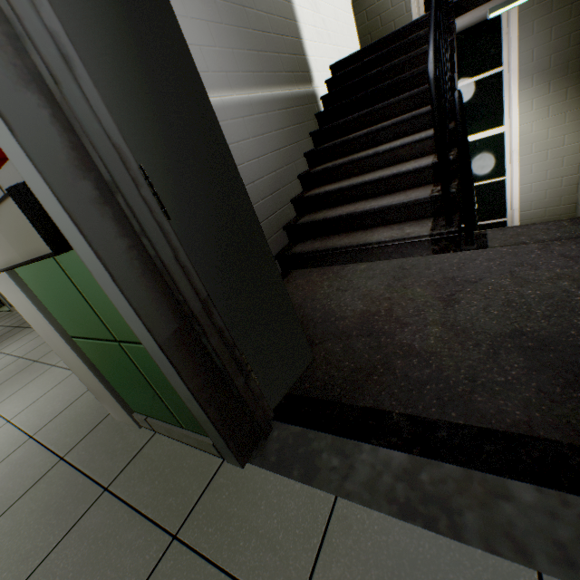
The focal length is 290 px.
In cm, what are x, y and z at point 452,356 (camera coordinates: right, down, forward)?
(70, 29, 125)

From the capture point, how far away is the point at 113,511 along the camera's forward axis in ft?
3.84

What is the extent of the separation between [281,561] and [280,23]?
421cm

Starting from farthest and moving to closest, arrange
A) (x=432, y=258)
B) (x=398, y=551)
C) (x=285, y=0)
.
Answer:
(x=285, y=0), (x=432, y=258), (x=398, y=551)

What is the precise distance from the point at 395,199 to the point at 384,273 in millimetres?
672

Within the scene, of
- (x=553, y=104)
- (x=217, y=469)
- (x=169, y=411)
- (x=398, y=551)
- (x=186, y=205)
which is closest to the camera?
(x=398, y=551)

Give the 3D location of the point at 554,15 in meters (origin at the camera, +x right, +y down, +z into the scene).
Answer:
(3.68, -3.82, 4.04)

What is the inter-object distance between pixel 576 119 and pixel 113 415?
22.9ft

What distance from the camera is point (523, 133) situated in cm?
482

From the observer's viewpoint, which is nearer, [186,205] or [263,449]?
[186,205]

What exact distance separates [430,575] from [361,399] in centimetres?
57

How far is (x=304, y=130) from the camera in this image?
334 cm

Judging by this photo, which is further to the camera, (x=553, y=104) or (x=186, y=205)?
(x=553, y=104)

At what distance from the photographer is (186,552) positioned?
95cm

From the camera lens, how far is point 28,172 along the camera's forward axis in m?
0.68

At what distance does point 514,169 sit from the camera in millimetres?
5102

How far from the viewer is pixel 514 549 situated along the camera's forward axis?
70 cm

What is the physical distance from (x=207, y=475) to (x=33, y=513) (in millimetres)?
869

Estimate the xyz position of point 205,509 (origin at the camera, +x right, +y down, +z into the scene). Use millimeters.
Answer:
(-306, 793, 1047)

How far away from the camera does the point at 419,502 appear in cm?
85

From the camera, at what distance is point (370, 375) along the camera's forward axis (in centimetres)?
132

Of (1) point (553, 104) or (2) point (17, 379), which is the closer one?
(2) point (17, 379)

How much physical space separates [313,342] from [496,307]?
94cm
